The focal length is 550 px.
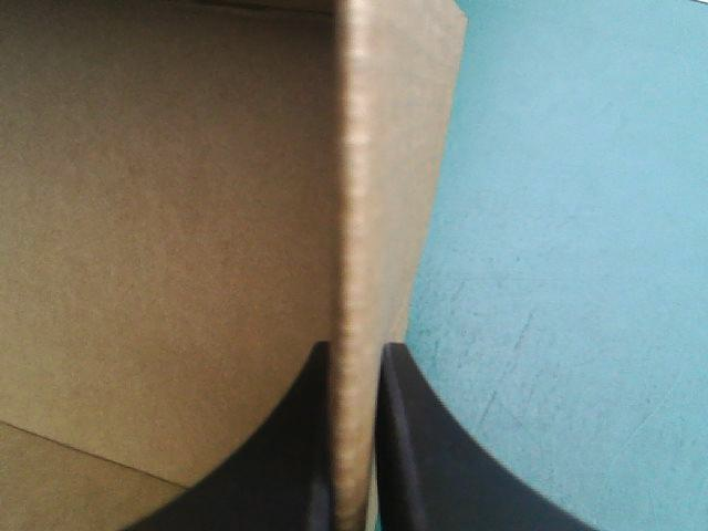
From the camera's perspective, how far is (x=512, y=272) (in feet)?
1.207

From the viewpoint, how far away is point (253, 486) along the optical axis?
6.8 cm

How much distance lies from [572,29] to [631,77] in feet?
0.199

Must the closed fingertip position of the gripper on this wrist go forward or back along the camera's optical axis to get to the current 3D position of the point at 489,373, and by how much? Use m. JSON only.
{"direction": "forward", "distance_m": 0.224}

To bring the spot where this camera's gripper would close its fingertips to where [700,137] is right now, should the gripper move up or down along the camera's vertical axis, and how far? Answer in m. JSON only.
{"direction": "up", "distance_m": 0.104}

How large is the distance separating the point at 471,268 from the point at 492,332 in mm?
45

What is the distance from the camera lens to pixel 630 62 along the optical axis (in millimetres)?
417

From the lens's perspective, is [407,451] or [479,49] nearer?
[407,451]

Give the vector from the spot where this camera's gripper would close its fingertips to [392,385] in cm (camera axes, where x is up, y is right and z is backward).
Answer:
(0.6, 0.6, 2.4)

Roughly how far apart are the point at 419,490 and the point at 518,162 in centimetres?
35.8

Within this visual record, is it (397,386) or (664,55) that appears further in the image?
(664,55)

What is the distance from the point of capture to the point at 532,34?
43.5 cm

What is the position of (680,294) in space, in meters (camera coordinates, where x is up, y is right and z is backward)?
(-0.035, 0.208, -0.351)

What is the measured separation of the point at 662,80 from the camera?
1.339 ft

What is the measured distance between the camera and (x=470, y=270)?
0.372m

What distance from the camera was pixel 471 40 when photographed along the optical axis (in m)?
0.439

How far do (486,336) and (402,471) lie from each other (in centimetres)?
29.4

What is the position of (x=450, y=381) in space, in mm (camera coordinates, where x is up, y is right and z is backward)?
(-89, 62, -347)

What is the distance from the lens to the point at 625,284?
0.357m

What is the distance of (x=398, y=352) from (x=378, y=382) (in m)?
0.013

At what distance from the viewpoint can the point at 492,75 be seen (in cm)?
42.5

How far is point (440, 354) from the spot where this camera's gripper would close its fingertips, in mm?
241

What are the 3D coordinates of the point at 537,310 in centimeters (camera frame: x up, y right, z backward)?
(-4.6, 12.0, -35.7)

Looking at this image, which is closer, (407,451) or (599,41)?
(407,451)

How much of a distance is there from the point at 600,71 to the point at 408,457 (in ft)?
1.363
